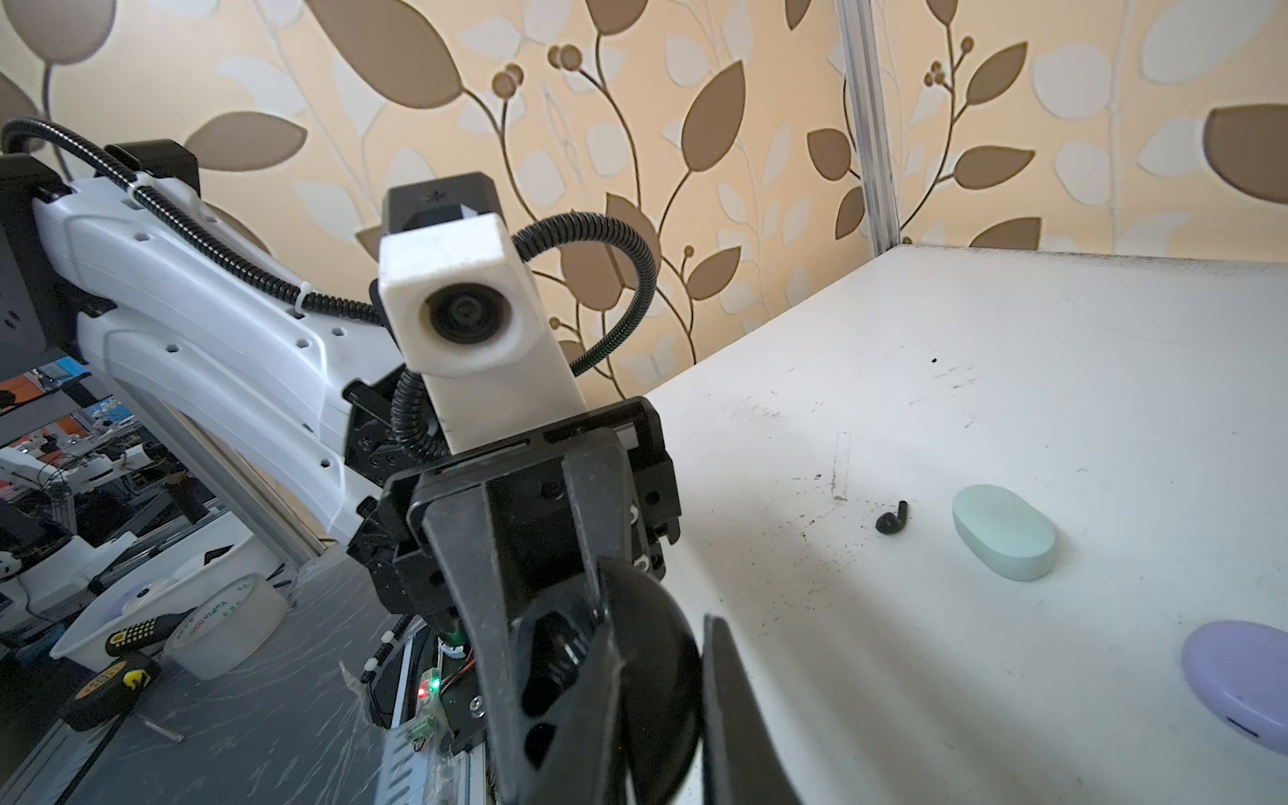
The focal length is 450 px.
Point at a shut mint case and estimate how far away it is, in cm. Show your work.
Location: (1003, 534)
Opposite edges: (982, 561), (1026, 501)
Span in the image = √((1026 - 982)² + (561 - 501)²) = 74 px
Physical span ≈ 4.6 cm
Distance from the camera = focal length · physical span / span in the image = 450 · 4.6 / 74 = 28.0 cm
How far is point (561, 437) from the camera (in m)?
0.17
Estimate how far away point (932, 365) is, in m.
0.47
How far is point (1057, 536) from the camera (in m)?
0.29
